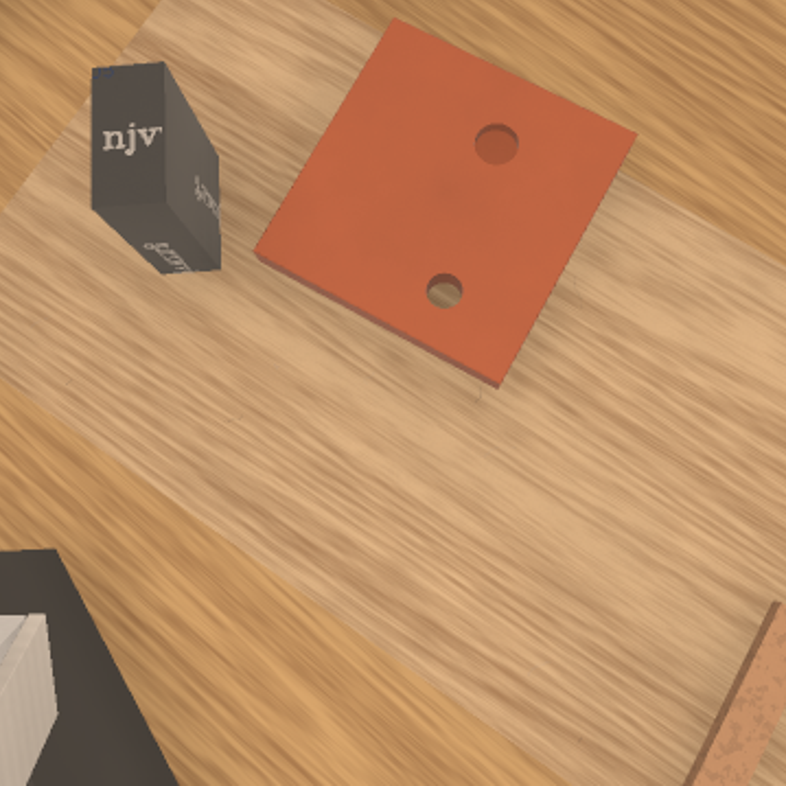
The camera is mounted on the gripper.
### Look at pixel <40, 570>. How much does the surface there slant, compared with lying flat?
approx. 90°

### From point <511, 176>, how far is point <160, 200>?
approx. 5 in

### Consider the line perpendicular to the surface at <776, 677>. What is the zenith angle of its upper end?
approx. 0°

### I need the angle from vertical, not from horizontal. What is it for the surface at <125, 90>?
approx. 90°

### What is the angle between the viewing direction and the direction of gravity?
approx. 9°

